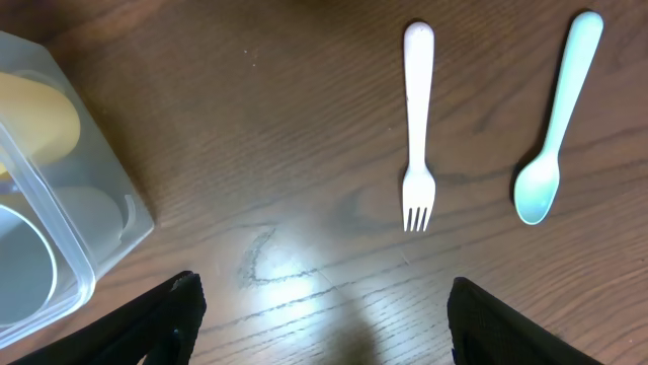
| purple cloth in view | No |
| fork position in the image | (417, 121) |
